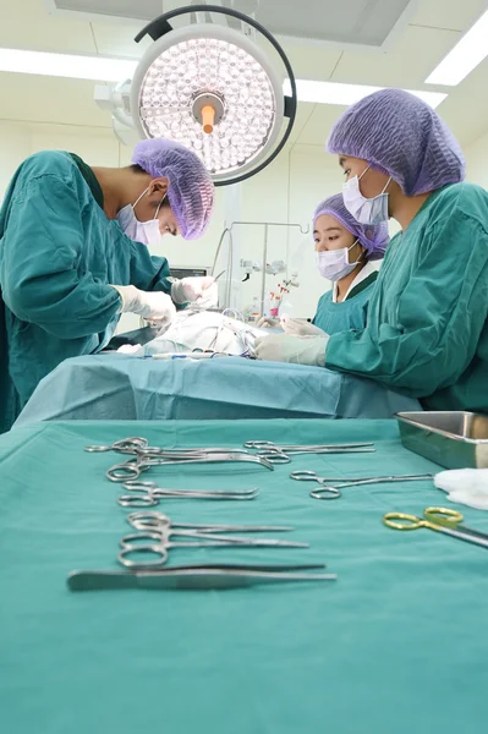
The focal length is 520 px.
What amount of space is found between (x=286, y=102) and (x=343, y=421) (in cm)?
70

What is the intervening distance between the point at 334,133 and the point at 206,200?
0.53 metres

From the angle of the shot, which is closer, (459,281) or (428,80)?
(459,281)

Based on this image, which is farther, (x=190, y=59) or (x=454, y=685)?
(x=190, y=59)

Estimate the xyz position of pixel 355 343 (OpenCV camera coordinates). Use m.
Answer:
(0.27, -0.06, 1.27)

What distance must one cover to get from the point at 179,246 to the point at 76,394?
13.2 feet

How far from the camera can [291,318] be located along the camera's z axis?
1868mm

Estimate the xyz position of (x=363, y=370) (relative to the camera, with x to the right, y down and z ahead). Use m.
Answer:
(0.27, 0.01, 1.19)

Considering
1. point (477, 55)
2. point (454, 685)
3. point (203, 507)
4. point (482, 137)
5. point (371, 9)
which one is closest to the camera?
point (454, 685)

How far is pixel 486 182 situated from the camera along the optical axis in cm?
483

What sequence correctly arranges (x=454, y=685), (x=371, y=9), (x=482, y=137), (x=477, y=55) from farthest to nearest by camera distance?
(x=482, y=137) → (x=477, y=55) → (x=371, y=9) → (x=454, y=685)

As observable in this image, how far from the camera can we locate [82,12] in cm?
166

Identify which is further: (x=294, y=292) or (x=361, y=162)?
(x=294, y=292)

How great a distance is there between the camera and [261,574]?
0.46 meters

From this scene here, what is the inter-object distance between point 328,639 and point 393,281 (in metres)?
1.19

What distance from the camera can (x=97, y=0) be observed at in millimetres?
1566

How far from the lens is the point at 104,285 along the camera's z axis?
158 centimetres

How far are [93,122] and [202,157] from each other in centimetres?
389

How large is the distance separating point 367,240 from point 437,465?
181 cm

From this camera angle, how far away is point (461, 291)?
112 cm

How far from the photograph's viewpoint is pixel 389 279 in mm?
1496

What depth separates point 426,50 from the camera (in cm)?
333

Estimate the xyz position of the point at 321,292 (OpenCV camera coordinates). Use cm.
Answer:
(78, -75, 527)
